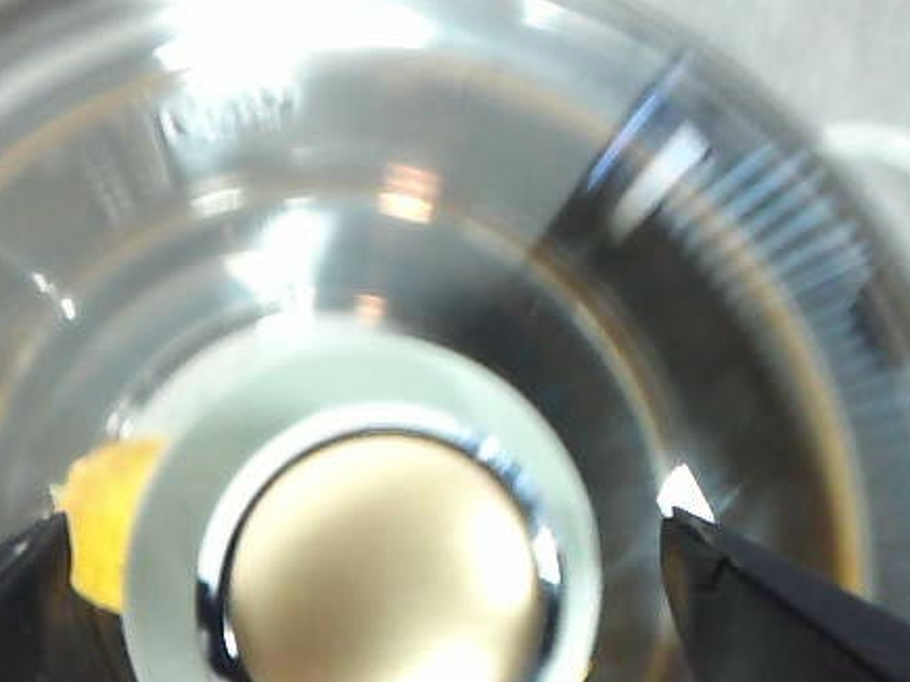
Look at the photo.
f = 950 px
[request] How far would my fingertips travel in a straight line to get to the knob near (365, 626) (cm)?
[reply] 1.4 centimeters, roughly.
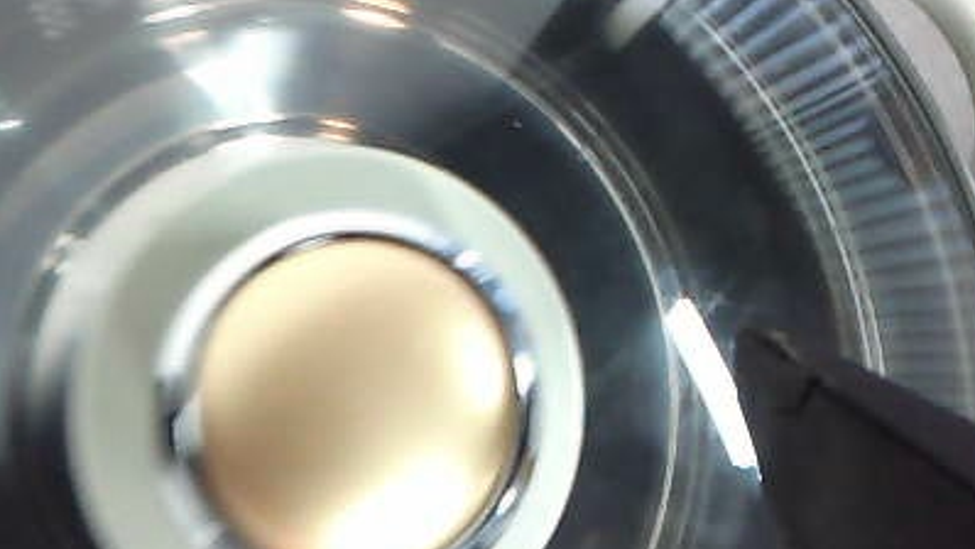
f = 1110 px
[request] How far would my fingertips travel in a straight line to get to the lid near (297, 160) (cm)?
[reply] 3.8 centimeters, roughly.
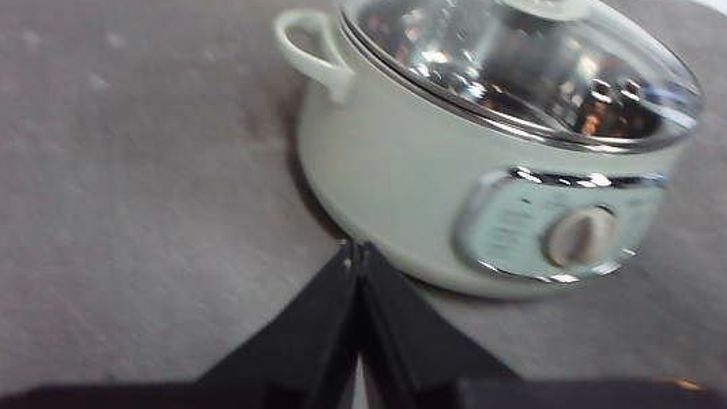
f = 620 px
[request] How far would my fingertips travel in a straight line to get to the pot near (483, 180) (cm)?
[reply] 20.2 centimeters, roughly.
